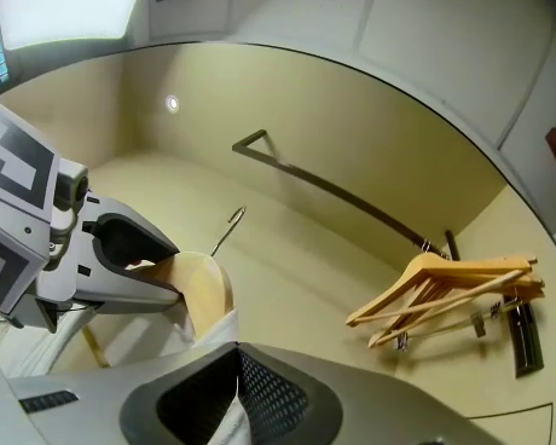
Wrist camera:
**Question:** Can you tell how far the spot at pixel (103, 189) is from the camera (inches)? Answer in JSON.
**Answer:** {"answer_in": 24.7}

**Question:** Figure out whether the spot at pixel (238, 316) or the spot at pixel (278, 285) is nearer the camera. Answer in JSON.
**Answer:** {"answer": "spot at pixel (238, 316)"}

**Question:** The spot at pixel (195, 236) — depth (inches)? Answer in JSON.
**Answer:** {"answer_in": 23.9}

